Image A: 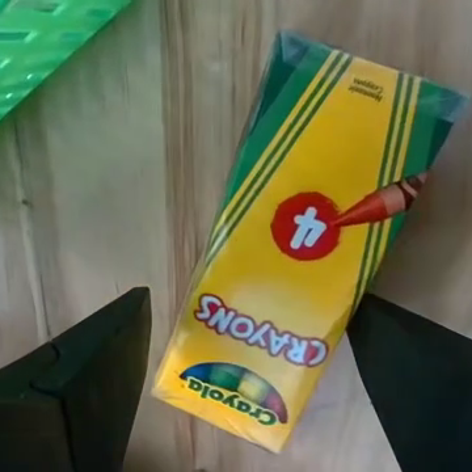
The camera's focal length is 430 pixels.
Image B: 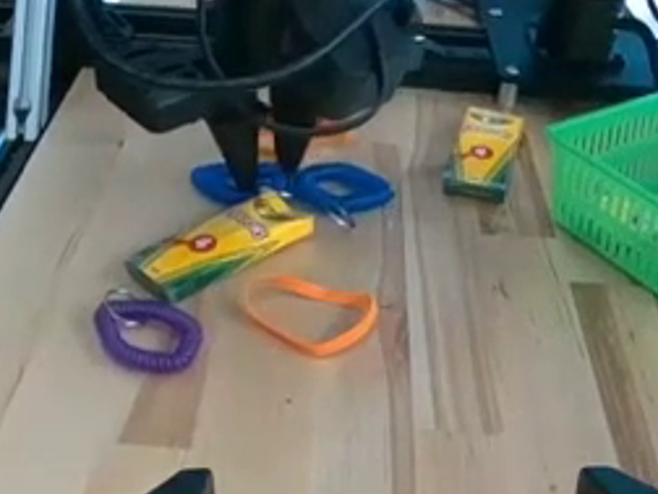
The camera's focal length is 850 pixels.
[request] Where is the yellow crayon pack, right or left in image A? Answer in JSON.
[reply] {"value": "right"}
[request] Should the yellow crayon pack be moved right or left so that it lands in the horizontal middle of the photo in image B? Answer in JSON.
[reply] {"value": "right"}
